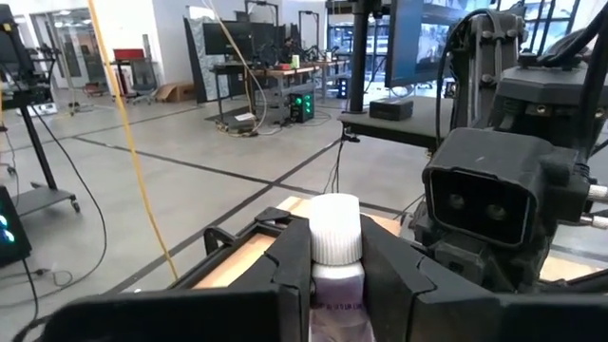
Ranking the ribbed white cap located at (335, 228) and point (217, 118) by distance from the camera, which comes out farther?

It's point (217, 118).

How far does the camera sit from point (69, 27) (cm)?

545 centimetres from the camera.

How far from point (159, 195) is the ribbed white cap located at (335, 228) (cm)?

About 294 centimetres.

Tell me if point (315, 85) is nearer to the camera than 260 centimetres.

no

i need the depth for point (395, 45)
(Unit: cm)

Around 83 centimetres.

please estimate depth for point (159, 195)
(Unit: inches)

Maybe 107 inches.

